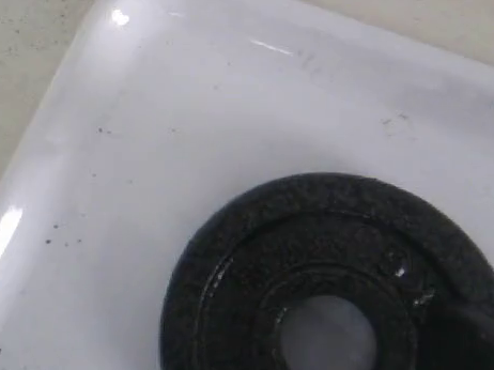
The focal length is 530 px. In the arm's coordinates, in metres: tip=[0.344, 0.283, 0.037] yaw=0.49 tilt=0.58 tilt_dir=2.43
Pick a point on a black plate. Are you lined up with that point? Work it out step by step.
Black plate: pixel (229, 309)
Where the gripper would land: (219, 322)
Error right in the image ≈ 0.003 m
Error up in the image ≈ 0.003 m
Image right, in the arm's axes = (cos(yaw), sin(yaw)) = (cos(0.49), sin(0.49)) = (0.882, 0.471)
Image up, in the arm's axes = (-sin(yaw), cos(yaw)) = (-0.471, 0.882)
Move = error right × image right + error up × image up = 0.003 × (0.882, 0.471) + 0.003 × (-0.471, 0.882) = (0.001, 0.004) m
New position = tip + move = (0.344, 0.283) + (0.001, 0.004) = (0.345, 0.287) m
Distance to move = √(0.001² + 0.004²) = 0.004 m
Lined up (within 0.02 m)? 0.004 < 0.02, so yes
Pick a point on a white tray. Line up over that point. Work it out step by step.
White tray: pixel (187, 116)
Where the gripper would land: (219, 322)
Error right in the image ≈ -0.015 m
Error up in the image ≈ 0.063 m
Image right, in the arm's axes = (cos(yaw), sin(yaw)) = (cos(0.49), sin(0.49)) = (0.882, 0.471)
Image up, in the arm's axes = (-sin(yaw), cos(yaw)) = (-0.471, 0.882)
Move = error right × image right + error up × image up = -0.015 × (0.882, 0.471) + 0.063 × (-0.471, 0.882) = (-0.043, 0.049) m
New position = tip + move = (0.344, 0.283) + (-0.043, 0.049) = (0.301, 0.332) m
Distance to move = √((-0.043)² + 0.049²) = 0.065 m
Lined up to begin with (within 0.02 m)? 0.065 ≥ 0.02, so no
